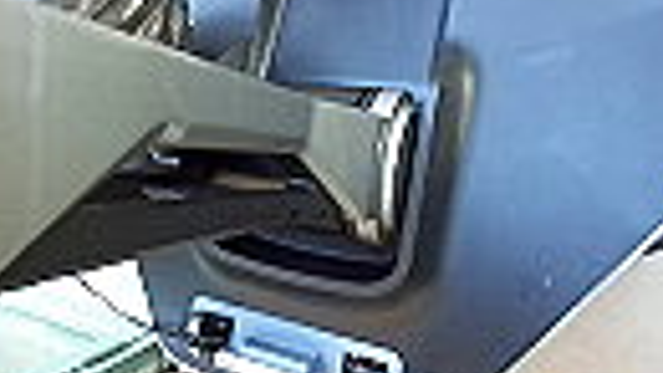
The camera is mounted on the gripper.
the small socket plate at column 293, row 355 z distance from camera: 428mm.
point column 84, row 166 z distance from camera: 128mm.
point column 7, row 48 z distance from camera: 104mm.
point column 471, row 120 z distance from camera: 384mm.
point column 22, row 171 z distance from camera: 112mm.
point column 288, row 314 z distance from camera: 441mm.
